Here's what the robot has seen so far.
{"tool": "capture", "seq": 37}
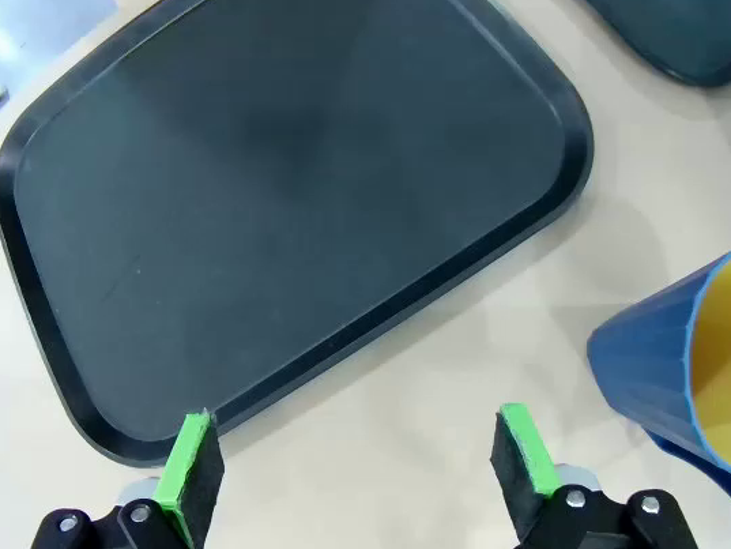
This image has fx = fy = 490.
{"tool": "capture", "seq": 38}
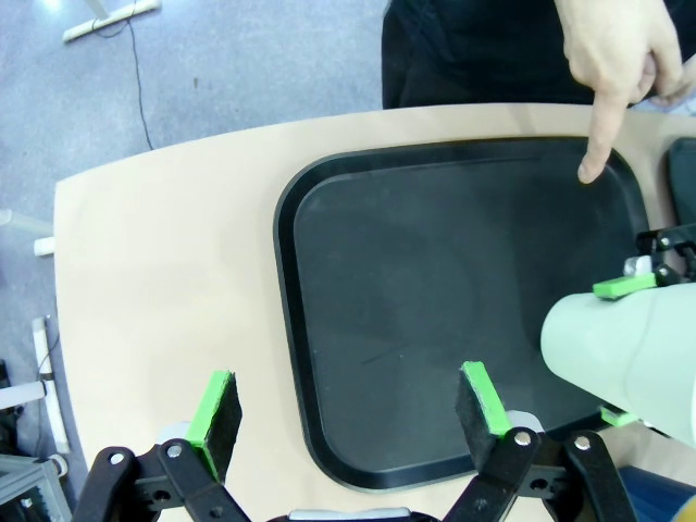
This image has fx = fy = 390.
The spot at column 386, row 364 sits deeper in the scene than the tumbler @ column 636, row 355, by 137 millimeters.
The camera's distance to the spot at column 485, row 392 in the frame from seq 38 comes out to 115 millimeters.
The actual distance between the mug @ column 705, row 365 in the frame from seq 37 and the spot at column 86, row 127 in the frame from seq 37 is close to 394 millimeters.
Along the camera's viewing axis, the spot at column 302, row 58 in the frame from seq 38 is 1221 millimeters out.
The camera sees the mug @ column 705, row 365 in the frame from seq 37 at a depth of 202 millimeters.
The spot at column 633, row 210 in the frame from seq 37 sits 250 millimeters from the camera.
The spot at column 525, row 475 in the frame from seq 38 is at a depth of 80 millimeters.
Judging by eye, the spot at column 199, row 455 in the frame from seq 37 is 113 millimeters from the camera.
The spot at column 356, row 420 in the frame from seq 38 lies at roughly 287 millimeters from the camera.
